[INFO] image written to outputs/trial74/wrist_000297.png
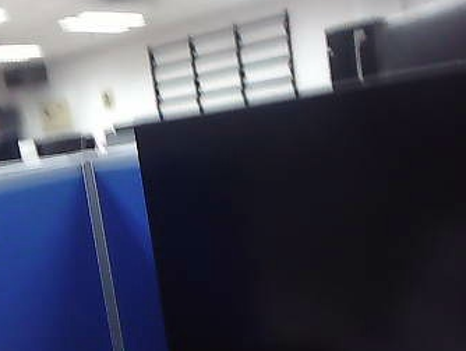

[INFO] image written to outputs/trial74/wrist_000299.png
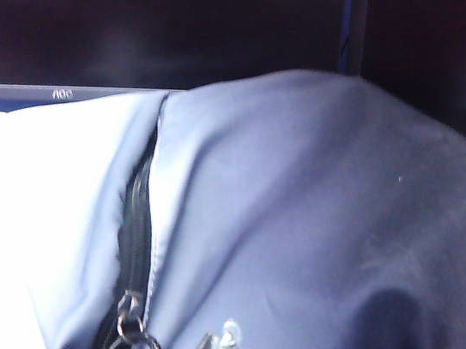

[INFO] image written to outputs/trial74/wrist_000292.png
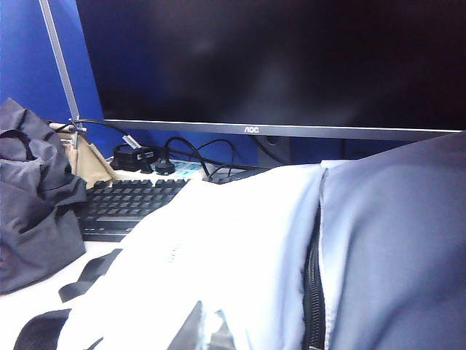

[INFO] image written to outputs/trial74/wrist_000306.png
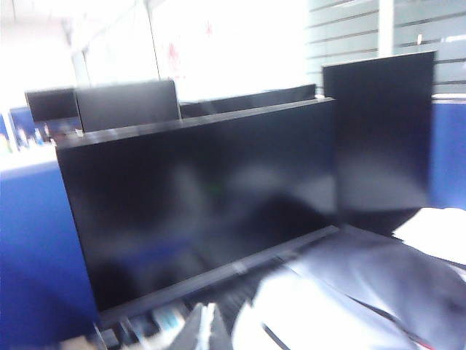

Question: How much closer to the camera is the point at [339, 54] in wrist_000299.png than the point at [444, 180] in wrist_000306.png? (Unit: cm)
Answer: 60.3 cm

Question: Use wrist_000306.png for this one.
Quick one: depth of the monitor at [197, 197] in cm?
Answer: about 66.9 cm

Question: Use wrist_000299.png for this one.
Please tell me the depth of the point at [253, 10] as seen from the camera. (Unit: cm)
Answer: about 40.8 cm

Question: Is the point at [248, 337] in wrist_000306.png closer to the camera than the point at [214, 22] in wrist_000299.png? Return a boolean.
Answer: false

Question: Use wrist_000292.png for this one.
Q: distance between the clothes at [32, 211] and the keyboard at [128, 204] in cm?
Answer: about 13.2 cm

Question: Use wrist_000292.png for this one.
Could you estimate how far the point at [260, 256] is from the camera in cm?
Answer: about 27.5 cm

